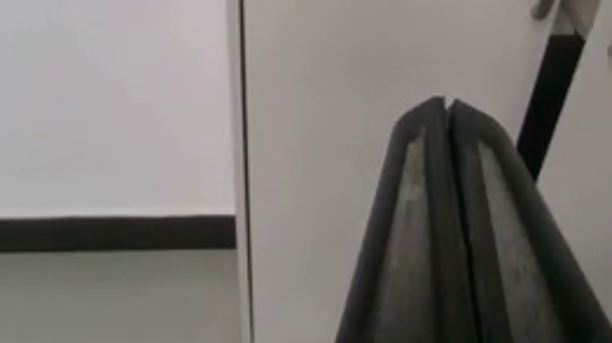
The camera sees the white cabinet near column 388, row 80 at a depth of 59 cm.
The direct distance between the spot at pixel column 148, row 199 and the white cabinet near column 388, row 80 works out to 56 cm.
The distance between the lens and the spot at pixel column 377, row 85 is 59 cm.
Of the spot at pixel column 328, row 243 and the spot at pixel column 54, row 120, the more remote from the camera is the spot at pixel column 54, row 120.
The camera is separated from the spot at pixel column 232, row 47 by 54 cm.
